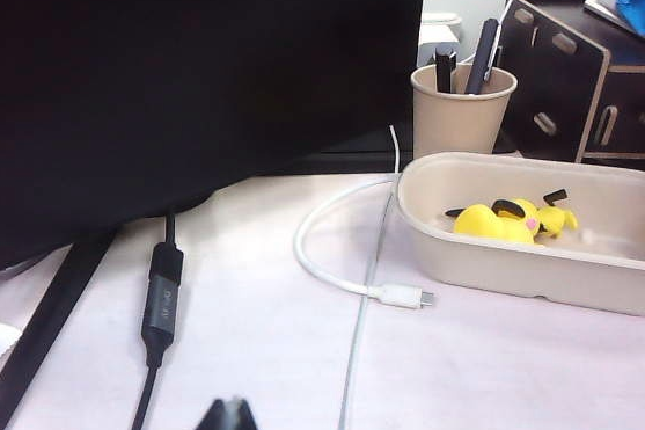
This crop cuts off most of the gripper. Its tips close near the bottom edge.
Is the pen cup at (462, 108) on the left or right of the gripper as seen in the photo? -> right
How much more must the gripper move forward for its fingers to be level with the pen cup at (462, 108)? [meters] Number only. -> 0.295
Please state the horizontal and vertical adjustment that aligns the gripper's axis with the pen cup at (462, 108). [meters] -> 0.132 to the right / 0.040 down
